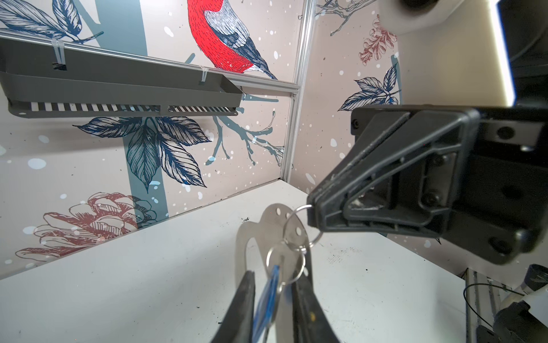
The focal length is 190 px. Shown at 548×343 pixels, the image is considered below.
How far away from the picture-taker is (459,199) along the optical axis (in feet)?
0.349

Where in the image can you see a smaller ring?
[286, 261]

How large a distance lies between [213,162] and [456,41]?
0.695 metres

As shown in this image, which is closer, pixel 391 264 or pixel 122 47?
pixel 122 47

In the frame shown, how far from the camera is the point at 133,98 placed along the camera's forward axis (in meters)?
0.353

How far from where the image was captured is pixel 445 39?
3.85 inches

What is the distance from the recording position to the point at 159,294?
1.307 feet

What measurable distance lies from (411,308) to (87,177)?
2.702 feet

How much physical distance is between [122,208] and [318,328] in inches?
25.81

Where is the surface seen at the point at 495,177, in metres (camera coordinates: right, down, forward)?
(0.108, 0.005, 0.093)

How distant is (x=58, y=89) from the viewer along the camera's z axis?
28.5 cm

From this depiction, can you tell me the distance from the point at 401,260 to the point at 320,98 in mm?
609

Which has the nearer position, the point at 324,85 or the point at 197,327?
the point at 197,327

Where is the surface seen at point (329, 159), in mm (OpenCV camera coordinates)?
(246, -31, 832)

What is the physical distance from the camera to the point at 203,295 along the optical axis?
409mm

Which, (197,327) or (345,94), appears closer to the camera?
(197,327)

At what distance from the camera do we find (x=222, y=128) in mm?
702

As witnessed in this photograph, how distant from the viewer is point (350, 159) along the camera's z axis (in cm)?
10.2
